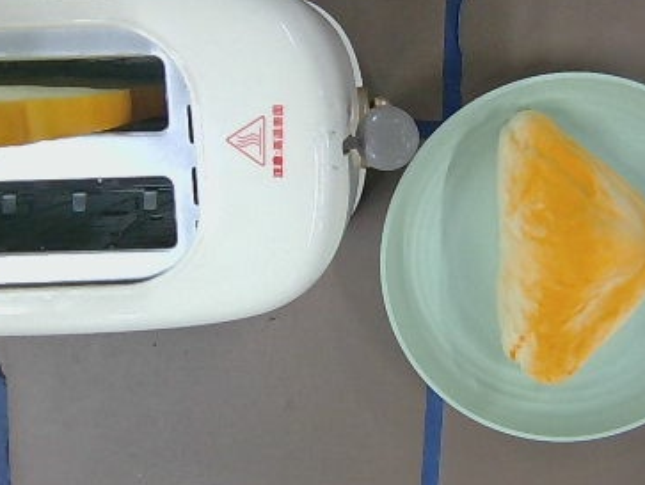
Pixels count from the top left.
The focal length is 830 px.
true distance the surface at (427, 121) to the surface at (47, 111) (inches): 8.9
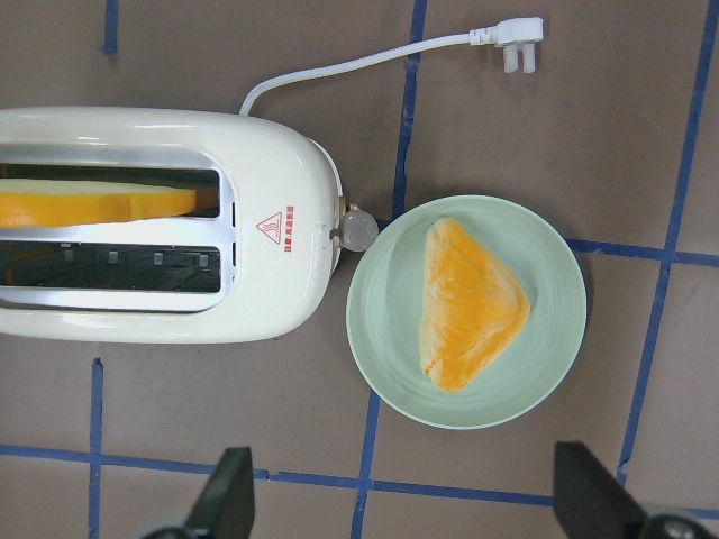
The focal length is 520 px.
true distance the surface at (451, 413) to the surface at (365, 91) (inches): 11.1
